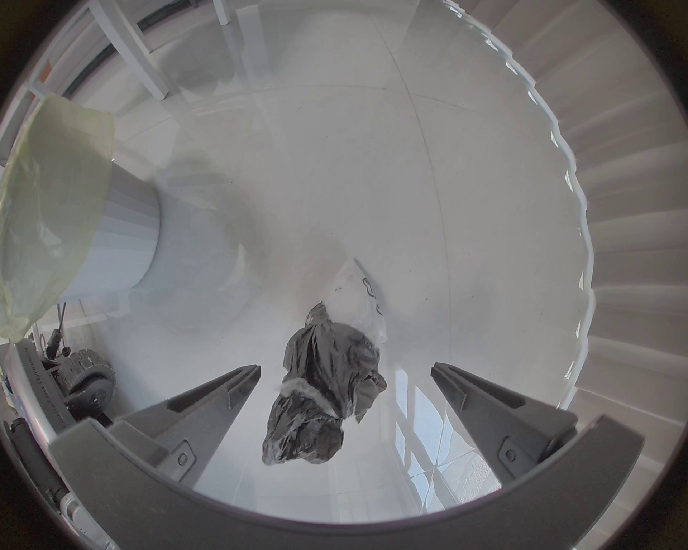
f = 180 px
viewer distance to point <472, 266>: 259 mm
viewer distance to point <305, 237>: 232 mm
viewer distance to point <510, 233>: 265 mm
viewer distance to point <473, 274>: 260 mm
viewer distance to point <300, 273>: 234 mm
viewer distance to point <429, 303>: 255 mm
